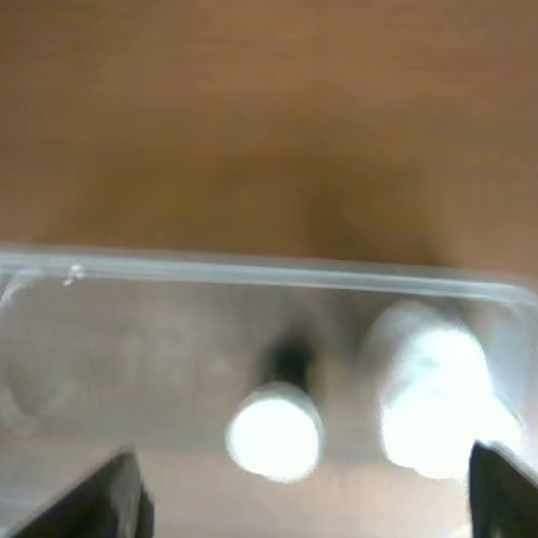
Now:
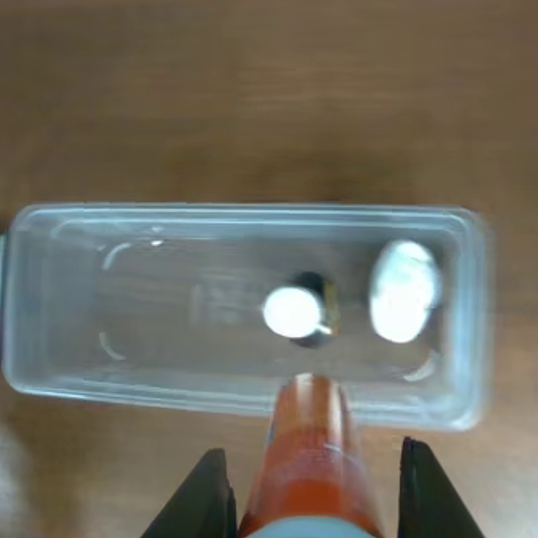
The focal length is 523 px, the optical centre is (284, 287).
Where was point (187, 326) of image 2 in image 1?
[119, 387]
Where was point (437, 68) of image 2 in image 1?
[466, 46]
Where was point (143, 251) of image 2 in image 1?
[52, 290]
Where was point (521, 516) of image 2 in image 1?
out of view
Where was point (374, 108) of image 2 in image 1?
[378, 99]
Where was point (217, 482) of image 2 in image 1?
on the gripper
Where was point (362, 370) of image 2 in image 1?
[351, 449]
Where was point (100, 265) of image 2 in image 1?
out of view
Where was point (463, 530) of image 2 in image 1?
on the gripper
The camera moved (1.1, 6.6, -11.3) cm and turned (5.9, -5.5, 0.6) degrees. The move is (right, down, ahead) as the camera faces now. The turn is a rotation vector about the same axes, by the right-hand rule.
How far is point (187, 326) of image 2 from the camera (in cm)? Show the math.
Match in image 1: (119, 387)
Lens distortion: small
With the camera's turn undone = (119, 387) rotated by (-5.9, 5.5, -0.6) degrees = (171, 442)
Disparity in y = 442 - 326 = 116 px
Pixels from centre = 442 - 287 = 155 px
Depth = (focal length × move down - pixels from centre × move ahead) / disparity = (523 × 6.6 - 155 × (-11.3)) / 116 = (3451.8 - (-1751.5)) / 116 = 5203.3 / 116 = 44.9 cm
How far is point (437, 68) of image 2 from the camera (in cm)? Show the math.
Match in image 1: (466, 46)
Lens distortion: small
With the camera's turn undone = (466, 46) rotated by (-5.9, 5.5, -0.6) degrees = (513, 99)
Disparity in x = 513 - 437 = 76 px
Pixels from centre = 513 - 284 = 229 px
Depth = (focal length × move right - pixels from centre × move ahead) / disparity = (523 × 1.1 - 229 × (-11.3)) / 76 = (575.3 - (-2587.7)) / 76 = 3163 / 76 = 41.6 cm
